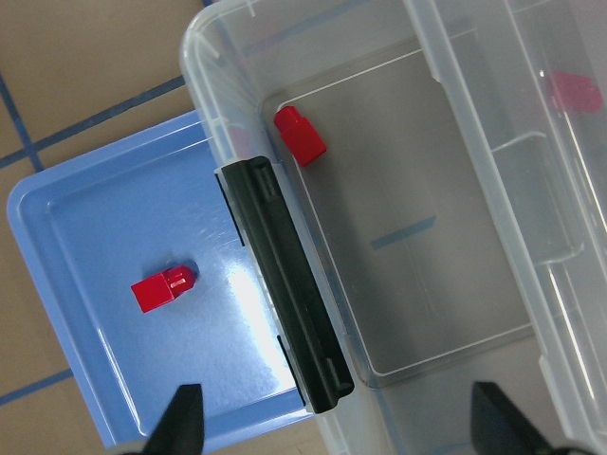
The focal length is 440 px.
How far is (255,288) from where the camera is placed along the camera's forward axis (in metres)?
0.475

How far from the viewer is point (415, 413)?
47.8 centimetres

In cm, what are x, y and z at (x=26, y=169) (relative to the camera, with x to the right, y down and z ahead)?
(-30.5, -6.3, 47.5)

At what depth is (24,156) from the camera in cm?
47.4

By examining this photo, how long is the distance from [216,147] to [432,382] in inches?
13.61

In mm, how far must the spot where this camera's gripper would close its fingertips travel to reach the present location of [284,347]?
158

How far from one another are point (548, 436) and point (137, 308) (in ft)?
1.543

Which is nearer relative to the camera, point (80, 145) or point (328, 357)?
point (328, 357)

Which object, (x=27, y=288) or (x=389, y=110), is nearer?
(x=389, y=110)

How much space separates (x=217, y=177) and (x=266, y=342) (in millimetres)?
235

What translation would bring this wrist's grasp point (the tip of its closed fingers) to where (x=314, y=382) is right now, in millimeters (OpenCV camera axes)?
(-7, 48, 141)

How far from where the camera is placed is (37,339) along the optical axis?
48.8 cm

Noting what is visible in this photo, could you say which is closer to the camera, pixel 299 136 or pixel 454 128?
pixel 299 136

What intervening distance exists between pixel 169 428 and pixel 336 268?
0.360 m

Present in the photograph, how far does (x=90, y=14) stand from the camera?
1.512 ft

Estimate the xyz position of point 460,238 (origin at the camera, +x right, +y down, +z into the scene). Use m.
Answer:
(0.161, 0.012, 0.462)

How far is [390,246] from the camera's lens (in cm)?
46.5

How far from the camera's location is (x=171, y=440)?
11.1 cm

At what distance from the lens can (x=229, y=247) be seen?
47.3 centimetres

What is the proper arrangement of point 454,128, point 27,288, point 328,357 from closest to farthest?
point 328,357 < point 454,128 < point 27,288

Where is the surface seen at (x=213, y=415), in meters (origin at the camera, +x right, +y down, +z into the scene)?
(-0.104, 0.210, 0.487)

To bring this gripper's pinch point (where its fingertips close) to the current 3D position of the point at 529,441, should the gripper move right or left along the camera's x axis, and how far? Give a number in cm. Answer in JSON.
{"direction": "right", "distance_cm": 4.4}

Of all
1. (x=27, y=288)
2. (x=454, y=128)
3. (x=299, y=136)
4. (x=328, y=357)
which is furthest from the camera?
(x=27, y=288)

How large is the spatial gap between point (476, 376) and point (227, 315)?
27.8 centimetres

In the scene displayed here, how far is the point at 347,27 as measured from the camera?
1.474 ft

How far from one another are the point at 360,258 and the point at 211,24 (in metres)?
0.269

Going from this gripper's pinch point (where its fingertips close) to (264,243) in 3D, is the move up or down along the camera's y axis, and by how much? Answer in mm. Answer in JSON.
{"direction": "up", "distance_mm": 48}
